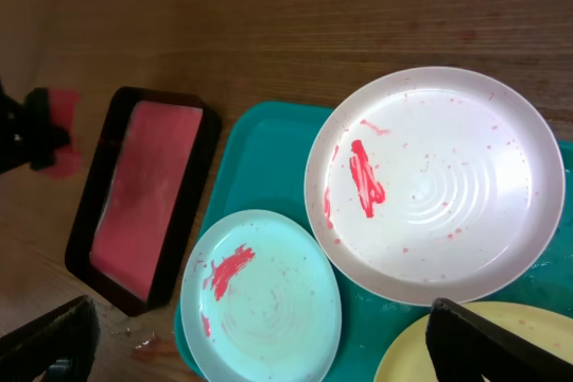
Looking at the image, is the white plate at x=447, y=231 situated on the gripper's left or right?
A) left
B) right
B)
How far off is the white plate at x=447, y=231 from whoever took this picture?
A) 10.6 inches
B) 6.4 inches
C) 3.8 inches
A)
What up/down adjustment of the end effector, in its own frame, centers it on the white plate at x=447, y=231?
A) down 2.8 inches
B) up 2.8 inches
A)
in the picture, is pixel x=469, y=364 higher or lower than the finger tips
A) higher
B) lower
B)
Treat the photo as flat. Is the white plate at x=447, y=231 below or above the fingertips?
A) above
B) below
A)
